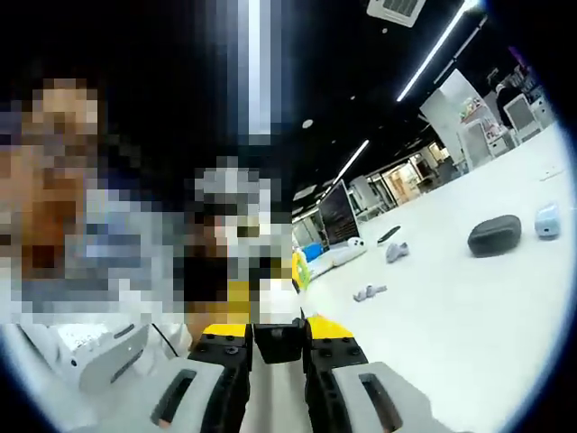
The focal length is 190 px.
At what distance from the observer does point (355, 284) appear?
13.96 inches

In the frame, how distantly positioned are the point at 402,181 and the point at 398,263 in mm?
5320

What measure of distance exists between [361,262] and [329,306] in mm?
215

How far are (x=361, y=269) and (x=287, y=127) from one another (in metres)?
3.008

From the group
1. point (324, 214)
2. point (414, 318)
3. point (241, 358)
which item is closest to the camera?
point (241, 358)

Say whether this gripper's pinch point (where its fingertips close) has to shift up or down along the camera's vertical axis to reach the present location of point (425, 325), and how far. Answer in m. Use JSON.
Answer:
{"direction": "down", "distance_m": 0.037}

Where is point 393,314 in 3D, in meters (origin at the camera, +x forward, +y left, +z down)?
(0.180, -0.133, 0.102)

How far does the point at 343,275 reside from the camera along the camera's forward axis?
469 millimetres

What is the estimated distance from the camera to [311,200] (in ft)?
15.692

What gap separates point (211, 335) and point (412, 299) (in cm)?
22.5

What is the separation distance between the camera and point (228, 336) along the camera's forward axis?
0.078 m

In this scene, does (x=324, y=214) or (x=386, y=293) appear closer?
(x=386, y=293)

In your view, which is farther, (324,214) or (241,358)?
(324,214)

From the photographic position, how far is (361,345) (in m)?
0.160

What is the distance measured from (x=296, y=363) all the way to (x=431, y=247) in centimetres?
30.7

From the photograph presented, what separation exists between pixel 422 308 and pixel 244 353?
19.4 cm

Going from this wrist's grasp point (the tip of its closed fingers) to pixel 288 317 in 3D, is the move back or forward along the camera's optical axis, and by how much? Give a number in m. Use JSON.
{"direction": "back", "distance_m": 0.038}

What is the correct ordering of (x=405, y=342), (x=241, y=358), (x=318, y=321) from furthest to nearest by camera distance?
(x=405, y=342) → (x=318, y=321) → (x=241, y=358)

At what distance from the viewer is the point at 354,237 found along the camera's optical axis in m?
0.622

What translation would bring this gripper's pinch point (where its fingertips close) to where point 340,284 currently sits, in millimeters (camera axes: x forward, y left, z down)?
(284, -125, 75)

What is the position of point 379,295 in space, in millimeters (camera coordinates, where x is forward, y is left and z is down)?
(250, -150, 103)

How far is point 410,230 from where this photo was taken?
1.560ft

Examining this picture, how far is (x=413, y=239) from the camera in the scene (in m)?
0.392

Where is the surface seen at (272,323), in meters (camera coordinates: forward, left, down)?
(0.087, 0.004, 0.048)

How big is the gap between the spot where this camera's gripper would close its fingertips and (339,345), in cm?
5.9

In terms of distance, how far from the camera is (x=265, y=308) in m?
0.091

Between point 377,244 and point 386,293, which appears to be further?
point 377,244
